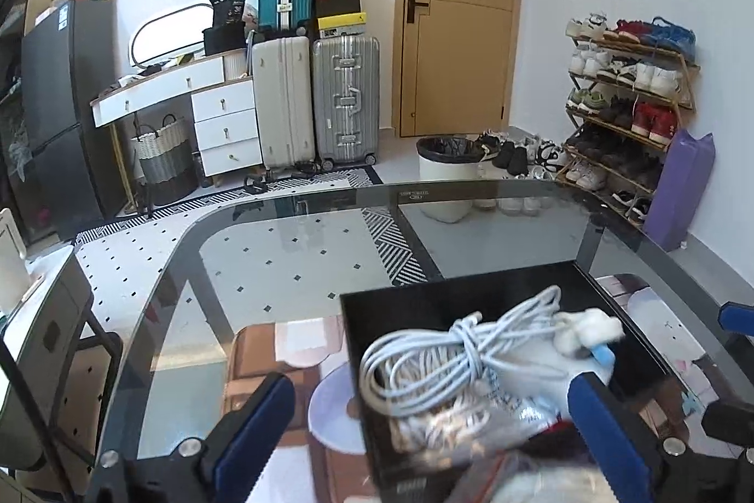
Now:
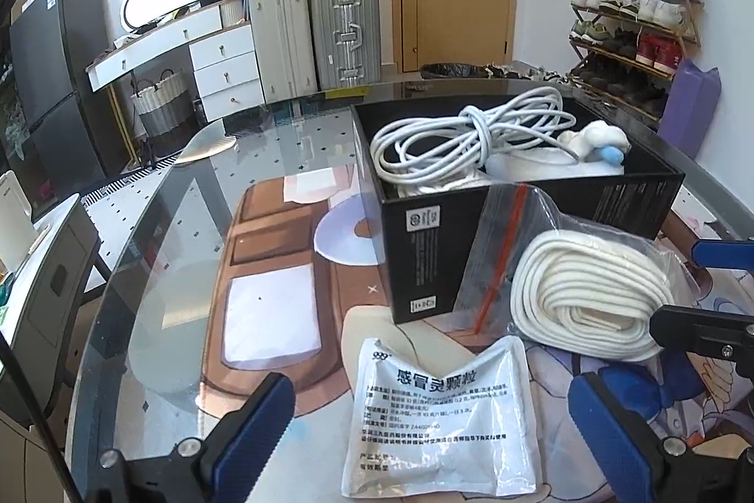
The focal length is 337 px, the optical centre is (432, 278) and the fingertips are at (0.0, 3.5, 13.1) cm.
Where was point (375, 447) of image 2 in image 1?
out of view
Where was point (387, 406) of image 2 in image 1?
out of view
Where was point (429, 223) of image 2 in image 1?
[418, 484]
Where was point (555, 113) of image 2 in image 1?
[550, 308]
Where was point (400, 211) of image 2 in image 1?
[391, 483]
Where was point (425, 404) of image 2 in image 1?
out of view
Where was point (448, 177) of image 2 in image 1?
[438, 406]
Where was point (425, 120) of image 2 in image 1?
[415, 333]
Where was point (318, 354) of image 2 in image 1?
out of view
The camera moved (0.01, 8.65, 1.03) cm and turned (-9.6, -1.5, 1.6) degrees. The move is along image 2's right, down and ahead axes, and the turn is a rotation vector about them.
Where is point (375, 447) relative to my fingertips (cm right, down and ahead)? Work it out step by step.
In image 1: out of view, so can't triangulate
Depth by eye ≈ 11.7 cm
Right of the camera ≈ -2.2 cm
Down from the camera ≈ 6.5 cm
Offset = (right, down, depth) − fingertips = (-2.2, 6.5, 11.7) − (0.0, 3.5, 13.1) = (-2.2, 3.0, -1.4) cm
Between the fingers? no
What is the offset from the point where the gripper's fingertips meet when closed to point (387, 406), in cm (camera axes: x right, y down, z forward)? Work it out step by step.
In image 1: out of view, so can't triangulate
Depth by eye ≈ 12.7 cm
Right of the camera ≈ -1.8 cm
Down from the camera ≈ 5.1 cm
Offset = (right, down, depth) − fingertips = (-1.8, 5.1, 12.7) − (0.0, 3.5, 13.1) = (-1.8, 1.6, -0.4) cm
Between the fingers? maybe
